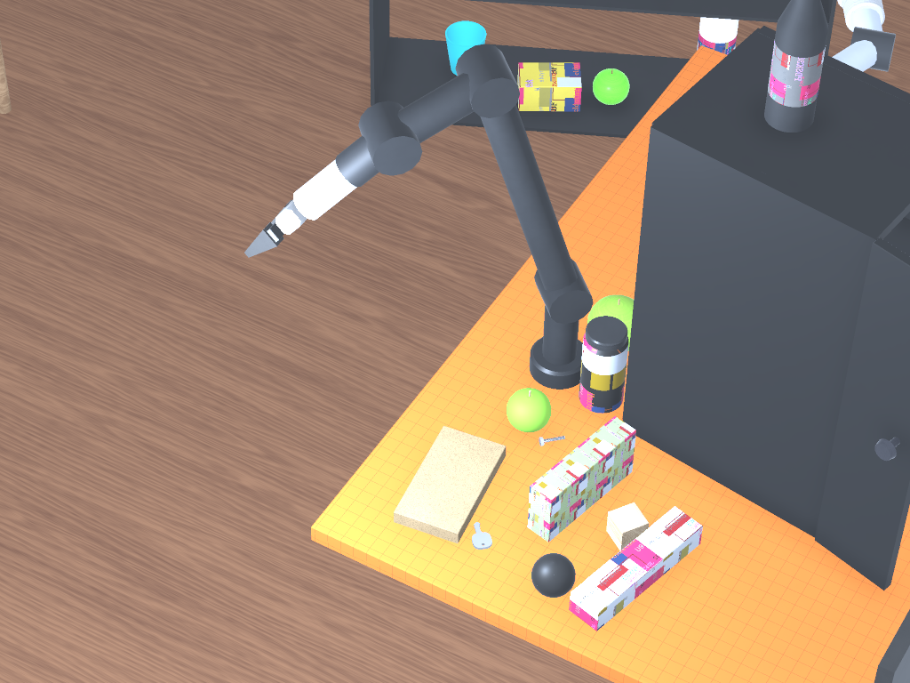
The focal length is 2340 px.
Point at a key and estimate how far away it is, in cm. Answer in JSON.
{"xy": [481, 538], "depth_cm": 306.4}
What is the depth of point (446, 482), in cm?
310.7
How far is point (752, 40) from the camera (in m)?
2.938
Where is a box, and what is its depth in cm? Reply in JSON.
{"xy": [450, 484], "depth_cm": 310.5}
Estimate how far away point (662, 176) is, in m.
2.857
